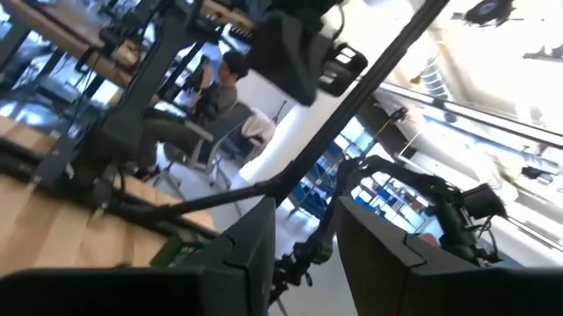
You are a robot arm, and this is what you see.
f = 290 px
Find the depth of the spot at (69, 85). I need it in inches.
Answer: 94 in
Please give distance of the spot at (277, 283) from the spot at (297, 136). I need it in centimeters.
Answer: 317 cm
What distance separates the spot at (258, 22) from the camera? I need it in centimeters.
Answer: 26 cm
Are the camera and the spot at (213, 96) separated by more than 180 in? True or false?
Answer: false
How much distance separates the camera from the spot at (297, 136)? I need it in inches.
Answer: 153 in
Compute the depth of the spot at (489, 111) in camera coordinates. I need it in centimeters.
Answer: 233 cm
